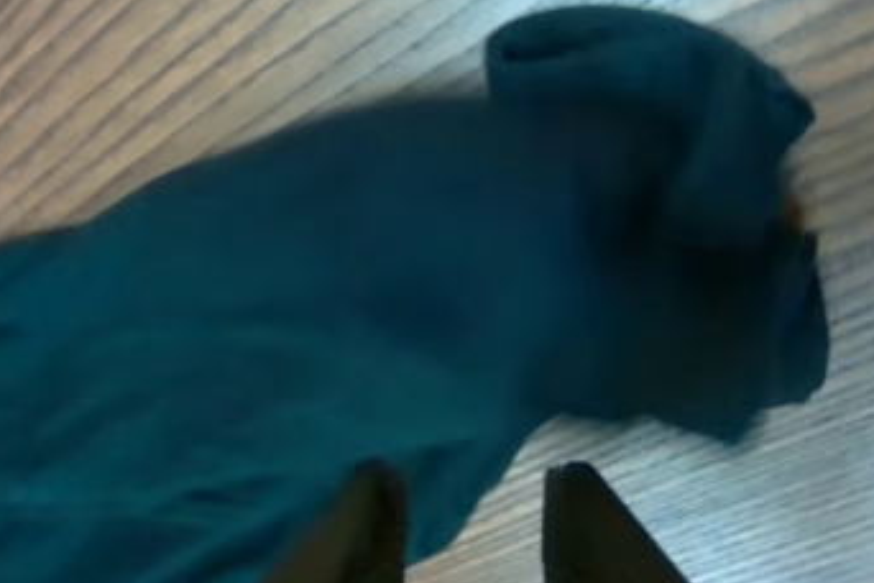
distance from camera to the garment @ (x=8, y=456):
29 cm.
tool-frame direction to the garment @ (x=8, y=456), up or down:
Down.
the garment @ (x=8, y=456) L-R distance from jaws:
Left by 16 cm.
